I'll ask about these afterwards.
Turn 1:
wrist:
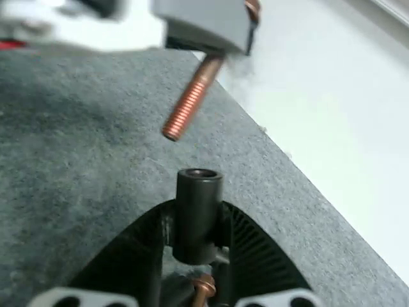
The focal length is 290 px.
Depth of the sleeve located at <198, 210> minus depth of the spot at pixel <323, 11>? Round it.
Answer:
-12 inches
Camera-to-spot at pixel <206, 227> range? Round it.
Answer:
5 inches
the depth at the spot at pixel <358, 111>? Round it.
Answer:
16 inches
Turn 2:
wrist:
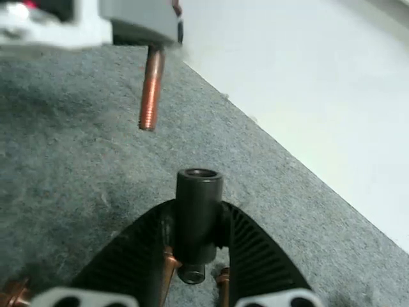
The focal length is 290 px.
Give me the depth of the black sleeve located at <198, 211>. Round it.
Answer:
5 inches
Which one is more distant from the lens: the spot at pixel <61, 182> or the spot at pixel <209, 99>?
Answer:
the spot at pixel <209, 99>
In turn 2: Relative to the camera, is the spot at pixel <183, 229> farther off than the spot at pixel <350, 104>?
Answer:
no
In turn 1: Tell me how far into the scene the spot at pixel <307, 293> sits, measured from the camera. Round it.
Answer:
3 inches
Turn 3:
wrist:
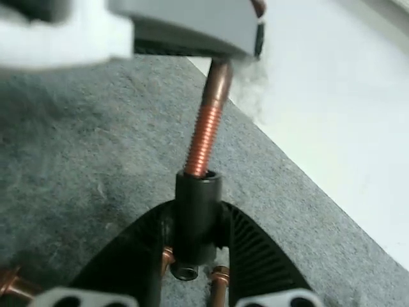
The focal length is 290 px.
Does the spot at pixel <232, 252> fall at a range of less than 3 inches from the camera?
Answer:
no
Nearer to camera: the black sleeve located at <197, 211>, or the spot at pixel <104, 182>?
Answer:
the black sleeve located at <197, 211>
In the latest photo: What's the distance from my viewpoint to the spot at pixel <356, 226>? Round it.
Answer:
17 inches
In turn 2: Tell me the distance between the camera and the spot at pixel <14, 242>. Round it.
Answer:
7 inches
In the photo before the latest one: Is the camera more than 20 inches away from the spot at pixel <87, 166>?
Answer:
no
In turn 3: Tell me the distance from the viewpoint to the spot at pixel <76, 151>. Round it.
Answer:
10 inches
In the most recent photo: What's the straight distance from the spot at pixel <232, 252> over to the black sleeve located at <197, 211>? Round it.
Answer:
1 inch
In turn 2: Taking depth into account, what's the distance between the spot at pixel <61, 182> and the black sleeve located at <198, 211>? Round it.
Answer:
6 inches
